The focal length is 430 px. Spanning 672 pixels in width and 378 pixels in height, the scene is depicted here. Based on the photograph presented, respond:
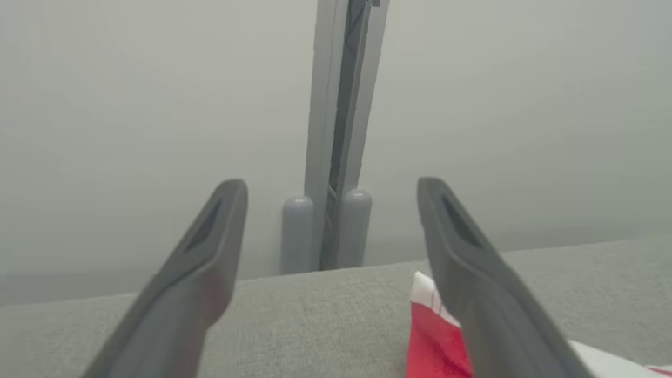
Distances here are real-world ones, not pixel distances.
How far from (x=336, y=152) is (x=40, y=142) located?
0.309 m

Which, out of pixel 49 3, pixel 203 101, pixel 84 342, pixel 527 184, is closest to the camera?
pixel 84 342

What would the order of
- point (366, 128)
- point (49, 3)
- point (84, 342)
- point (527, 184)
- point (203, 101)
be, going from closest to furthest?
point (84, 342) → point (49, 3) → point (203, 101) → point (366, 128) → point (527, 184)

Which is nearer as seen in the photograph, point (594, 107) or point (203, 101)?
point (203, 101)

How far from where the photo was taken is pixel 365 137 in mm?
509

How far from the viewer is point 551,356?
63 mm

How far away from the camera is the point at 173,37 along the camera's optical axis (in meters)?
0.389

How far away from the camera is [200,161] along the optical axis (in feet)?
1.536

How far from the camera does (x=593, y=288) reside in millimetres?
275

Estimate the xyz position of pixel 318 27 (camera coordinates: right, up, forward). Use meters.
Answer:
(-0.017, 0.161, 0.417)

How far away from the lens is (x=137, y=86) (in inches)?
16.01

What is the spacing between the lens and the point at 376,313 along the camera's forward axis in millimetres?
241

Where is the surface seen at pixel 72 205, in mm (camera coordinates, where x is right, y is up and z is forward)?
(-285, -17, 465)

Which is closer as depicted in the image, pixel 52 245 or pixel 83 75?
pixel 83 75

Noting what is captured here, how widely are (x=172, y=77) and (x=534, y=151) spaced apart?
1.498 feet

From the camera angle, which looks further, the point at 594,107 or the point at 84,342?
the point at 594,107

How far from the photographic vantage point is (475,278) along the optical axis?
7.7 centimetres

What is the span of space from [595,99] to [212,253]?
0.593 meters

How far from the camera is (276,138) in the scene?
47.5cm

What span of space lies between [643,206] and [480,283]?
75.1 centimetres

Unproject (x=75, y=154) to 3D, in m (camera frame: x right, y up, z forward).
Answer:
(-0.264, 0.035, 0.432)

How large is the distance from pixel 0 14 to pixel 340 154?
354 mm

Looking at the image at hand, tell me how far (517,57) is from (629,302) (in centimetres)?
31.1
